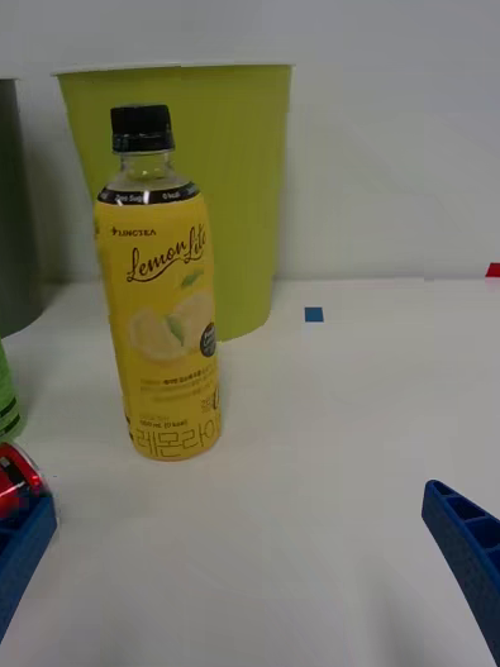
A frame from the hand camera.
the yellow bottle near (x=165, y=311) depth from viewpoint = 27 cm
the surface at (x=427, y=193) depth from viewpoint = 57 cm
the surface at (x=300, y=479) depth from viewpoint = 30 cm
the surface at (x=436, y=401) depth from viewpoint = 38 cm
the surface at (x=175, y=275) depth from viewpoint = 26 cm
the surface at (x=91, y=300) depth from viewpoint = 57 cm
